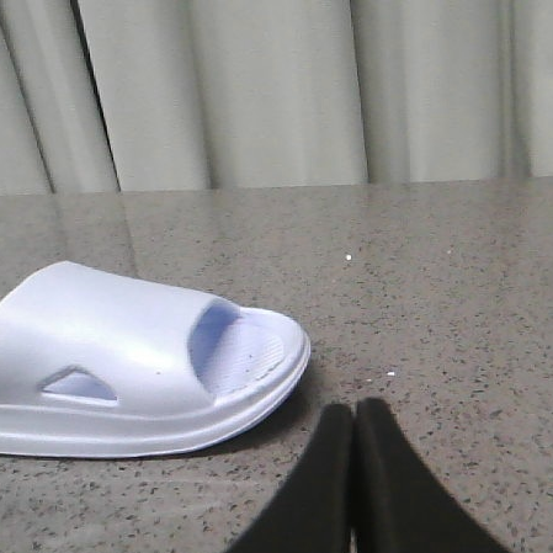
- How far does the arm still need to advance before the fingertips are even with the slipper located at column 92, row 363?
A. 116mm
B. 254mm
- A.
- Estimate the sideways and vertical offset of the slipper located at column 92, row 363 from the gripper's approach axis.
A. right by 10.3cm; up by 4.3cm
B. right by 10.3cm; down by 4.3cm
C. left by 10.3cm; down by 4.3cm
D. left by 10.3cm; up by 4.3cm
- C.
